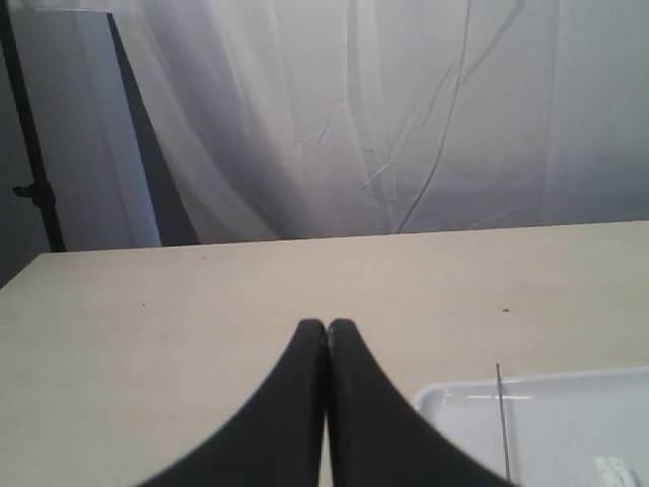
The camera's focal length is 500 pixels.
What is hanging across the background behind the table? a pale, translucent curtain or sheet
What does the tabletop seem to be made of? It seems to be made of light-coloured wood.
Which one is closer up, the point at <555, 447> or the spot seen at <30, 194>? The point at <555, 447>.
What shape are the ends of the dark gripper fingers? They taper to narrow, rounded tips.
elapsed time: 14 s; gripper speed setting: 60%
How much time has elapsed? The elapsed time is 14 s.
